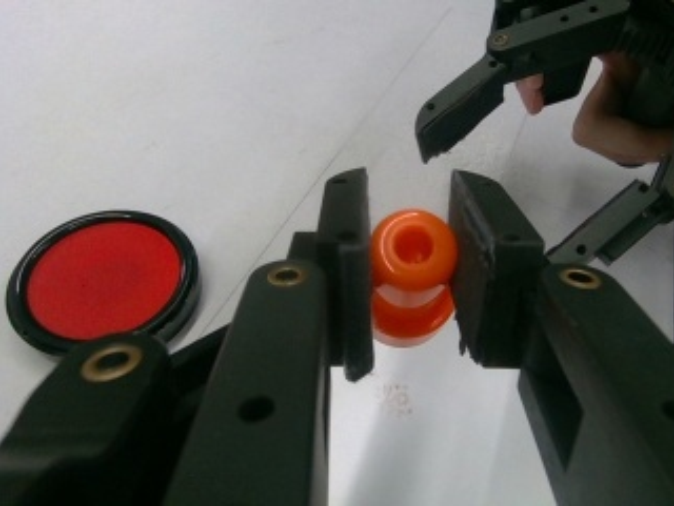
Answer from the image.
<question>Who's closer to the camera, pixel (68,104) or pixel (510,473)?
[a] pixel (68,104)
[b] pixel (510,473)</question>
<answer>b</answer>
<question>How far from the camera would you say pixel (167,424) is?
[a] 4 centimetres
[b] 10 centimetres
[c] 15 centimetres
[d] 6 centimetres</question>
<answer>d</answer>
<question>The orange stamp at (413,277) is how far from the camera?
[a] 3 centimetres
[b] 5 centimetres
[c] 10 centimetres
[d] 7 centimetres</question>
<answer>c</answer>
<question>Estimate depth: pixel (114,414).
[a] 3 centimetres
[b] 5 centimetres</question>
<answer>b</answer>
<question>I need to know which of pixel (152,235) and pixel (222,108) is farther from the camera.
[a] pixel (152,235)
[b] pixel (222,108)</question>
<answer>b</answer>
